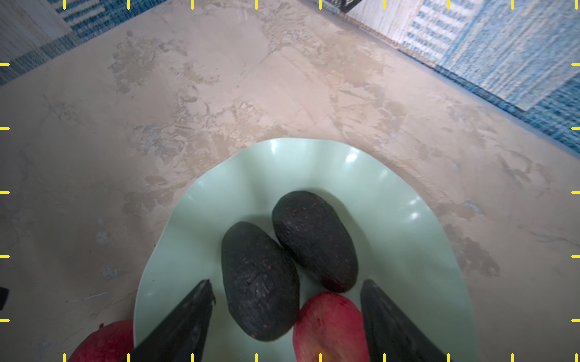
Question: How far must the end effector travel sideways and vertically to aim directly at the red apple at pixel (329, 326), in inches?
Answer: 1.2 in to the right; 2.4 in down

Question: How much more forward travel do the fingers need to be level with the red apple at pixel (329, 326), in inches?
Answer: 0.8 in

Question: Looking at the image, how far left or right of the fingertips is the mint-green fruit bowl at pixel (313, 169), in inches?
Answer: 1.1 in to the right

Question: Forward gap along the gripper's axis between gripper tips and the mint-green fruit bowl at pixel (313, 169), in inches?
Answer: 4.8 in

